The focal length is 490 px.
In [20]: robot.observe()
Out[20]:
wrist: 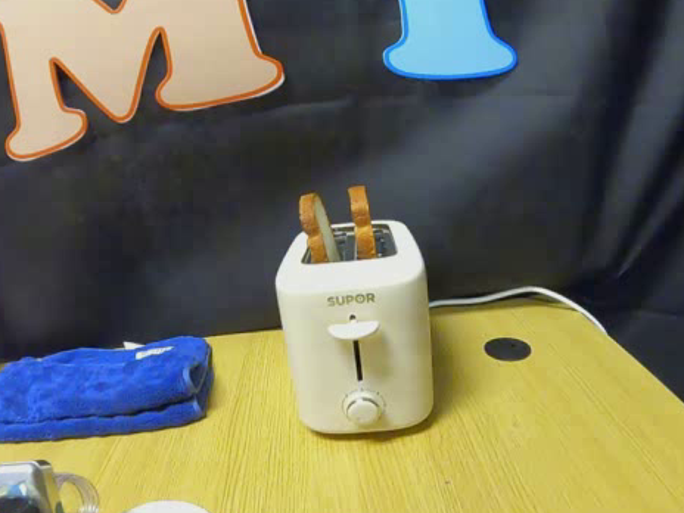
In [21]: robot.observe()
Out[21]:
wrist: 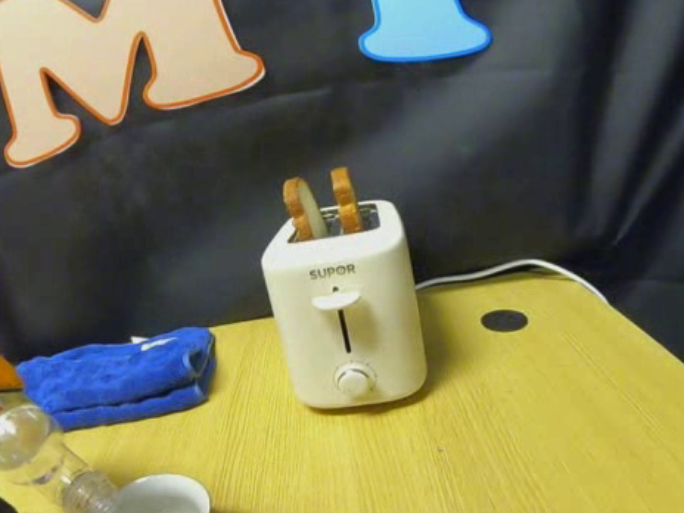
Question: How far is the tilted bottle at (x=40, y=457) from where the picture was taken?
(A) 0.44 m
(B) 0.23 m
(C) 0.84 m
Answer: B

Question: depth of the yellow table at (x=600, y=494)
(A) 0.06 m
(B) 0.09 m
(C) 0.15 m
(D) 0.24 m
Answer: D

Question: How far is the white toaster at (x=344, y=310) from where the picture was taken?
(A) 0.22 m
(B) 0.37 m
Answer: B

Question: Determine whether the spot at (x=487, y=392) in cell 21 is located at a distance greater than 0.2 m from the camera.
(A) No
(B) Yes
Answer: B

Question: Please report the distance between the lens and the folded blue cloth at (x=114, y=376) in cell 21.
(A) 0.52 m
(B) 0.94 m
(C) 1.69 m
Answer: A

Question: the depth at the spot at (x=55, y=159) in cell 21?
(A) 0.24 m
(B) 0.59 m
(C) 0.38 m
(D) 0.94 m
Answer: B

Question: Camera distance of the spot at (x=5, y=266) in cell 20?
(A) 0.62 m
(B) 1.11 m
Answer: A

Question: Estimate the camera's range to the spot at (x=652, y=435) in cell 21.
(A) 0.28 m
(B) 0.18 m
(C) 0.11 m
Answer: A

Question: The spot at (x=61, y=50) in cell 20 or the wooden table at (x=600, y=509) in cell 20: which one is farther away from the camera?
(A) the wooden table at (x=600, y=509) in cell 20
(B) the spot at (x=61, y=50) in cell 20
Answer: B

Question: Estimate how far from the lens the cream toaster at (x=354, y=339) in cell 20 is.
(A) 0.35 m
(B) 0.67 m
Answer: A

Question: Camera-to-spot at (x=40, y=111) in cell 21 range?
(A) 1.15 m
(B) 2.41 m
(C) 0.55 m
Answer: C

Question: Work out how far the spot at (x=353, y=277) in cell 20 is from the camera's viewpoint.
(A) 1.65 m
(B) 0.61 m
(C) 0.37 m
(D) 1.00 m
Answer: C

